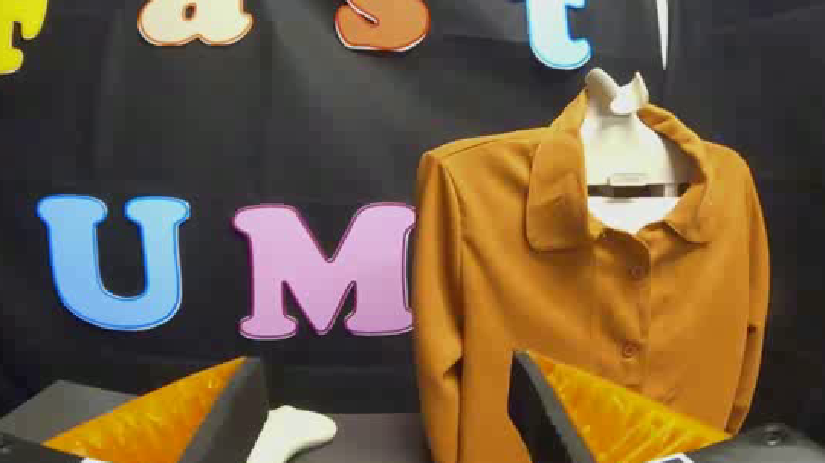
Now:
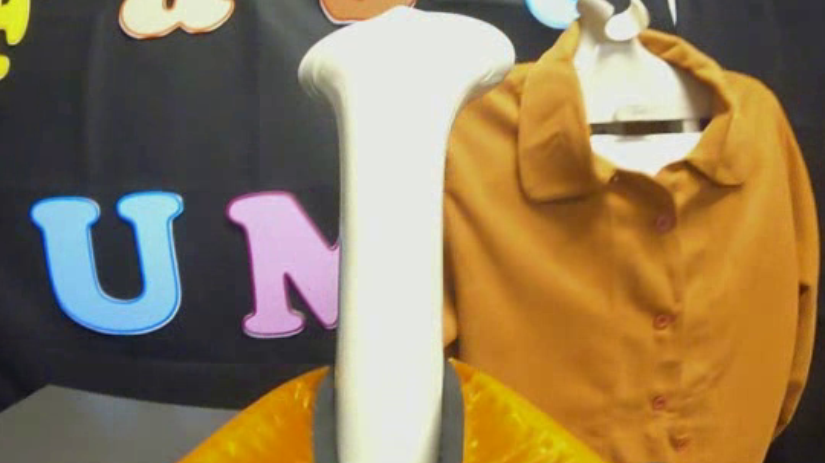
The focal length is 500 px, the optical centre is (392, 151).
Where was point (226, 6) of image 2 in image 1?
[245, 22]
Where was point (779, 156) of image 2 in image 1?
[743, 219]
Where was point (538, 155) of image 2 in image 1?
[542, 213]
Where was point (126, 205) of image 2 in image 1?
[133, 207]
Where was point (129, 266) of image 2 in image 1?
[132, 266]
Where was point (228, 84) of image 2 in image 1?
[241, 98]
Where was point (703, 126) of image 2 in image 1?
[681, 192]
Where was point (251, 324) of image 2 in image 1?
[247, 327]
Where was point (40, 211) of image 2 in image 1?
[46, 207]
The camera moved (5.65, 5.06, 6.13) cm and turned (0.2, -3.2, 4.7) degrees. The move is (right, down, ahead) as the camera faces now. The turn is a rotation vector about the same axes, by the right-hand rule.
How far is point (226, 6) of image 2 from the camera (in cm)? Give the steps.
Match in image 1: (245, 22)
Lens distortion: too large to triangulate
Estimated depth ≈ 90.0 cm
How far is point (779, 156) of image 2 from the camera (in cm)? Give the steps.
Match in image 1: (743, 219)
Lens distortion: too large to triangulate
Estimated depth ≈ 39.7 cm
